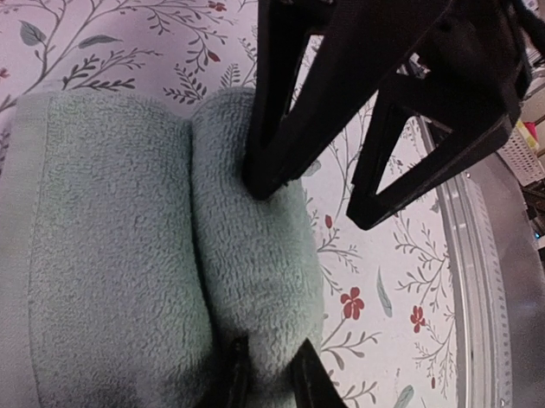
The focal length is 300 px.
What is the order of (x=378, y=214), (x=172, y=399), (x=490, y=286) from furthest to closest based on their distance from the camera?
(x=490, y=286) → (x=378, y=214) → (x=172, y=399)

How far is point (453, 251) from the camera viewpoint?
0.233 m

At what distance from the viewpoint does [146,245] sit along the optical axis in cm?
8.6

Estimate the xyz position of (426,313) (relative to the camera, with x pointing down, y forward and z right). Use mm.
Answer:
(77, 178, 108)

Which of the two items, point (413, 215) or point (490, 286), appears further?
point (490, 286)

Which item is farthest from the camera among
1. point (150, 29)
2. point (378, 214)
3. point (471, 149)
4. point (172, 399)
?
point (150, 29)

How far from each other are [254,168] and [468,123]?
84 mm

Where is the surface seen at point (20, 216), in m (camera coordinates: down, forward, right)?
(0.005, 0.078, -0.090)

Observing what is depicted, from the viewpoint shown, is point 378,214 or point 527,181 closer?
point 378,214

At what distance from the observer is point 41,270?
7.6 centimetres

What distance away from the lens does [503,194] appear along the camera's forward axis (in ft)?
1.433

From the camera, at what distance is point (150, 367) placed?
0.243 ft

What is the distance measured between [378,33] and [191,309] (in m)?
0.088

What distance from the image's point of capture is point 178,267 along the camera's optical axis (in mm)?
87

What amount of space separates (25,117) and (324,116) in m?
0.119

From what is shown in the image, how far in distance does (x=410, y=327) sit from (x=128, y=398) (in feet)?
0.540

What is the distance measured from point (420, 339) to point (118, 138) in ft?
0.671

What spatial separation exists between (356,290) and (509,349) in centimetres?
25.9

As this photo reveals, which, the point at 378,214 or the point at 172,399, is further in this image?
the point at 378,214

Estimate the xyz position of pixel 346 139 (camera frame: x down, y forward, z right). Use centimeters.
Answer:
(-4.8, 21.2, 5.5)

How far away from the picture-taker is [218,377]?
0.067 meters

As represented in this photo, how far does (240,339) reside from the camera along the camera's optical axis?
0.271ft

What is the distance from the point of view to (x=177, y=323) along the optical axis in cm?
8.0
